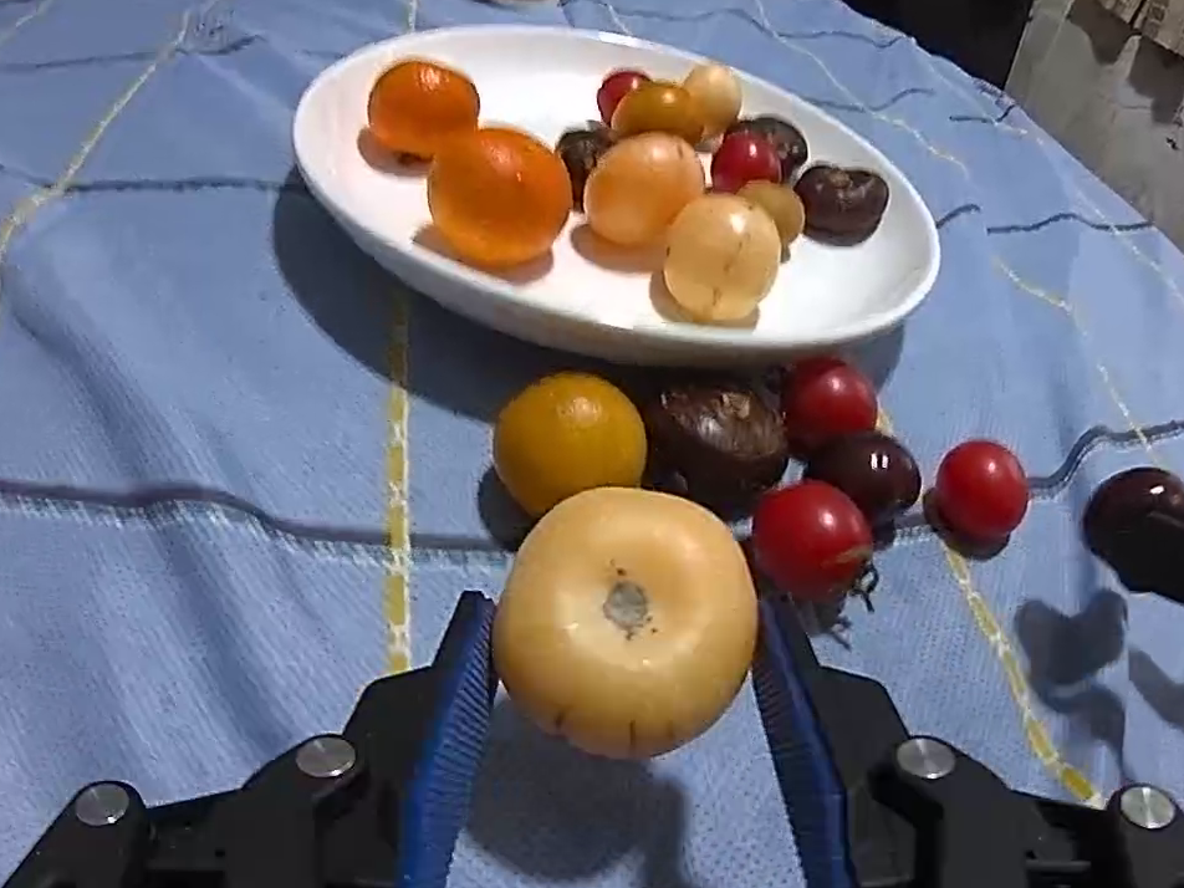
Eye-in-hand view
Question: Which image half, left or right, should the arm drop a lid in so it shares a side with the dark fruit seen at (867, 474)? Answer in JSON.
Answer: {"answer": "right"}

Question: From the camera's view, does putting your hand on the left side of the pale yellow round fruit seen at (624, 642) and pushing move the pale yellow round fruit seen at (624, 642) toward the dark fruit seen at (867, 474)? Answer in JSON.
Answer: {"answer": "yes"}

